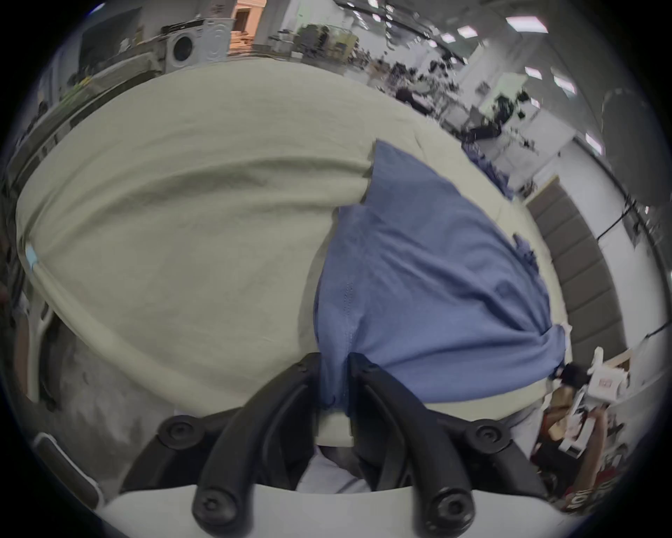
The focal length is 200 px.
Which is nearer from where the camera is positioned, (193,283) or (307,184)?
(193,283)

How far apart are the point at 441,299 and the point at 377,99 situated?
690mm

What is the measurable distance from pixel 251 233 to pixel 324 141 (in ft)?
0.567

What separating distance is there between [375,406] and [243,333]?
7.9 cm

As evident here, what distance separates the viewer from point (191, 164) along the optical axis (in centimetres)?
13.5

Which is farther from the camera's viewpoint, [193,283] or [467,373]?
[467,373]

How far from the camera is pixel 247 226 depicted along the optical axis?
132 mm

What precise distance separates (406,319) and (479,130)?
9.838ft

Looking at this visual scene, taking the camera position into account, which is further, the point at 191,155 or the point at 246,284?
the point at 191,155

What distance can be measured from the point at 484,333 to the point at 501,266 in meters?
0.148

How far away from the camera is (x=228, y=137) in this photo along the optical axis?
0.553ft

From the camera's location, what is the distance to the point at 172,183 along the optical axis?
0.393 ft

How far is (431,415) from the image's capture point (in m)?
0.052

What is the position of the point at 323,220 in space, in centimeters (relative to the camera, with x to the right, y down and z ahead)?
(-1.0, -4.1, 16.0)

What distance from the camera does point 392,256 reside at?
0.163 metres

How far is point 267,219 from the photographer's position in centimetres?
14.1

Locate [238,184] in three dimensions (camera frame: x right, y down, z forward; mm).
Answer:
(-82, -72, 144)

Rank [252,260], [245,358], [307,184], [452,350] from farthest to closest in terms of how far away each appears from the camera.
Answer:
1. [307,184]
2. [452,350]
3. [252,260]
4. [245,358]

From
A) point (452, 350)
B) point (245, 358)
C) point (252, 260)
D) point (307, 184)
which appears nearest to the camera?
point (245, 358)

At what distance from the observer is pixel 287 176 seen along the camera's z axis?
0.551 ft

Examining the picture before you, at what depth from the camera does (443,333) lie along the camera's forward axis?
0.142 meters

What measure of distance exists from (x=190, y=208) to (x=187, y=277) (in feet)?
0.190

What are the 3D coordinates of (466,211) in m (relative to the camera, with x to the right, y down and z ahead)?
(0.197, -0.089, 0.251)
